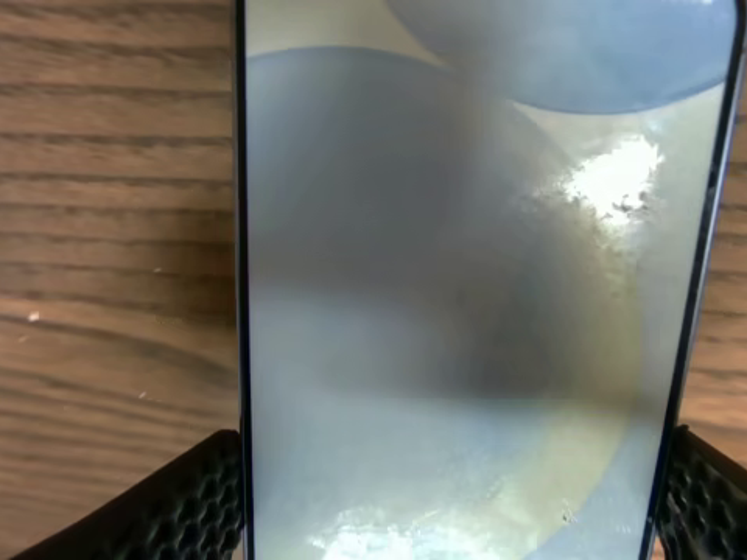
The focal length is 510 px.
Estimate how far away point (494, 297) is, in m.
0.083
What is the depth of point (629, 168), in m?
0.079
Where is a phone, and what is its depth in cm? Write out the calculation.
Location: (484, 139)
Opposite edges: (238, 280), (702, 280)
Apparent size = 702 − 238 = 464 px
True size ≈ 7.7 cm
Distance = focal length × true size / apparent size = 510 × 7.7 / 464 = 8.5 cm
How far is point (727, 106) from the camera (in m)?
0.078
